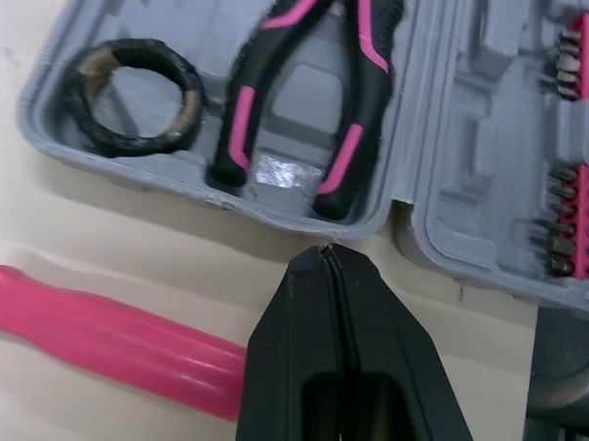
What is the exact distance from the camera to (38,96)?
116 mm

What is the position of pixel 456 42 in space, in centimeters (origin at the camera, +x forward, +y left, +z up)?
(14.9, -6.4, 7.1)

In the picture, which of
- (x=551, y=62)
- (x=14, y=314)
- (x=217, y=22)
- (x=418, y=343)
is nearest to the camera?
(x=418, y=343)

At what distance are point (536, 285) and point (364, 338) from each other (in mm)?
103

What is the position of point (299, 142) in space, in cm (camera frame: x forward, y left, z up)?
(14.5, -0.2, 3.0)

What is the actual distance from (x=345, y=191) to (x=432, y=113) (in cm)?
4.8

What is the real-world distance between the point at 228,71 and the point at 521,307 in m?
0.142

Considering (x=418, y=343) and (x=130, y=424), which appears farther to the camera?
(x=130, y=424)

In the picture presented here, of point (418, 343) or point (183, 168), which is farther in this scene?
point (183, 168)

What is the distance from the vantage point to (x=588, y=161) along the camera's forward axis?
147mm

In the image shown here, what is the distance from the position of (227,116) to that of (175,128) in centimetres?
1.7

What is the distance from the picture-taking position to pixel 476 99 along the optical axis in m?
0.163

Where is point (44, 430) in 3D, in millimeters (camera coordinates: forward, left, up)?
(119, 81, -68)

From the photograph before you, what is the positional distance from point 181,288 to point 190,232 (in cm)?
2.1

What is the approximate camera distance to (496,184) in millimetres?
155

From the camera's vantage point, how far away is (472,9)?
0.161 meters

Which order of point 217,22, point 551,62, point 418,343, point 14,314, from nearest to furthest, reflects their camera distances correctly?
point 418,343 → point 14,314 → point 217,22 → point 551,62

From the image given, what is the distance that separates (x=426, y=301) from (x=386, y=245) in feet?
0.083

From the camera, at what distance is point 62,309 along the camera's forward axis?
0.379 ft

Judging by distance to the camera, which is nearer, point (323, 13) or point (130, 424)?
point (130, 424)

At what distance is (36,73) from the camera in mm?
116

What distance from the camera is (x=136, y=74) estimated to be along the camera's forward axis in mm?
131

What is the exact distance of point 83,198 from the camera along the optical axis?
14.1cm
